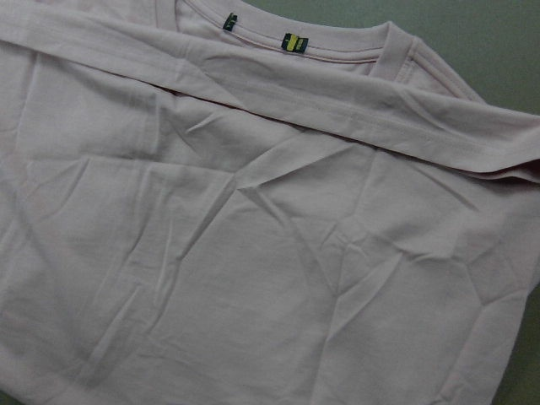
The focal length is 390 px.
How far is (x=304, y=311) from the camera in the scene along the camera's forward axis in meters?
0.265

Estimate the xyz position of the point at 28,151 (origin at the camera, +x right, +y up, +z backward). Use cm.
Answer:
(-19.1, 3.9, -30.6)

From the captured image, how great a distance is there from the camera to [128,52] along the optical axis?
0.293 metres

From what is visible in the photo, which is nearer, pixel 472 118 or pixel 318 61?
pixel 472 118

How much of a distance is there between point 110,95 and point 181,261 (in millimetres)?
136

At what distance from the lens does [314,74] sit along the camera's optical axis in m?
0.267

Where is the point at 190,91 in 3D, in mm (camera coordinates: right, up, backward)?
(-59, 80, -285)

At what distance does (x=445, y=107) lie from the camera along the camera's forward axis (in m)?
0.251

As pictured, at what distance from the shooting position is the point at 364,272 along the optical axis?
0.258 metres

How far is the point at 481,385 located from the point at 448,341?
0.032 meters

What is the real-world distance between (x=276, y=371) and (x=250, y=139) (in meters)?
0.161

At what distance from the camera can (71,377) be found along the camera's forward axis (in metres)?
0.292

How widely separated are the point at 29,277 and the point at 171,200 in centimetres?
13.0

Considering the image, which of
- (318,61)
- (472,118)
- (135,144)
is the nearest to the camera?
(472,118)

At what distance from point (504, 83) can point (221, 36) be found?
0.192m

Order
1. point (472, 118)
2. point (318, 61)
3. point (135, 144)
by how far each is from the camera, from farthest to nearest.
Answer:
point (135, 144), point (318, 61), point (472, 118)

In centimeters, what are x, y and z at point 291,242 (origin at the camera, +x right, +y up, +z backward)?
(1.4, -2.8, -26.7)

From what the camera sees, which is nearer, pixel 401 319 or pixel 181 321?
pixel 401 319

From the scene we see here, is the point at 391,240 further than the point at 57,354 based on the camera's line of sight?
No

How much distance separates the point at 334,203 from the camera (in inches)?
10.33

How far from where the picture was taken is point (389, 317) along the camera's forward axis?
25.4 centimetres

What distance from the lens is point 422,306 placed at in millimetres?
251

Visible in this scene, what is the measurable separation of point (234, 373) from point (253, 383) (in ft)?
0.050
